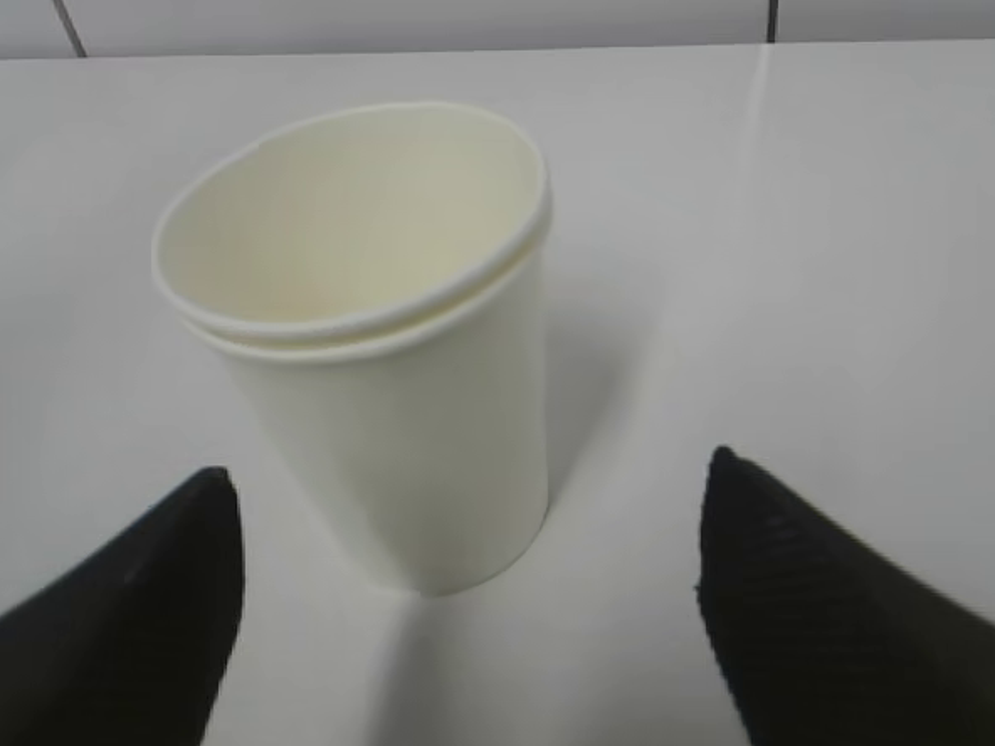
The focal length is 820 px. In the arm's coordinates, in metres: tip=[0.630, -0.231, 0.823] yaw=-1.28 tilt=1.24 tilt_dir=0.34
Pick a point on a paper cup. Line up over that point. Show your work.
Paper cup: pixel (377, 348)
Where the gripper would land: (510, 703)
Gap right in the picture ~ -0.012 m
Gap up in the picture ~ 0.022 m
Picture right, in the arm's axes = (cos(yaw), sin(yaw)) = (cos(-1.28), sin(-1.28)) = (0.287, -0.958)
Picture up, in the arm's axes = (-sin(yaw), cos(yaw)) = (0.958, 0.287)
Move = gap right * picture right + gap up * picture up = -0.012 * (0.287, -0.958) + 0.022 * (0.958, 0.287) = (0.018, 0.018) m
Goal = tip + move = (0.630, -0.231) + (0.018, 0.018) = (0.648, -0.213) m
Length of the move = sqrt(0.018**2 + 0.018**2) = 0.025 m
Lined up before the move (within 0.02 m)? 0.025 >= 0.02, so no
